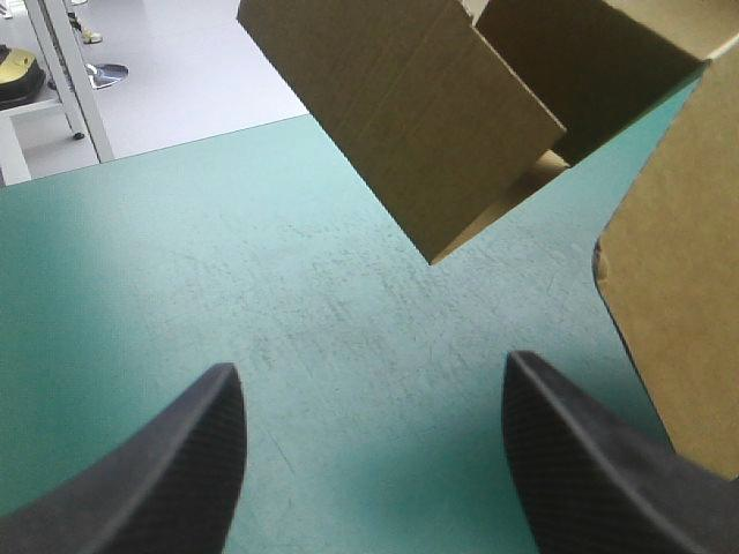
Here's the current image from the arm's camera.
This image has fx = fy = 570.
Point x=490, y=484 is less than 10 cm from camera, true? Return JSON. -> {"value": false}
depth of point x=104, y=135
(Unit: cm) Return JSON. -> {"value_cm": 189.5}
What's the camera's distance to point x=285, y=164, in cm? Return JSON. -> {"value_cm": 68.2}
